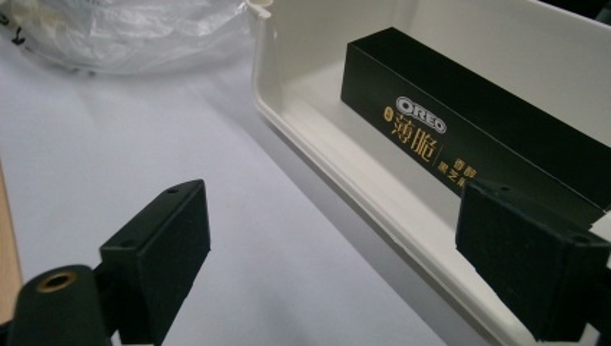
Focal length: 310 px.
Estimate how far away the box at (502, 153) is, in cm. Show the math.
Real span ~ 18.2 cm
Edges: (344, 66), (604, 210)
Apparent span = sqrt((604 - 344)**2 + (210 - 66)**2) = 297 px
Depth = focal length * real span / apparent span = 310 * 18.2 / 297 = 19.0 cm
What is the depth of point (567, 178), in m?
0.157
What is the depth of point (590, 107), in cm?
24.4
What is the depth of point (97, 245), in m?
0.178
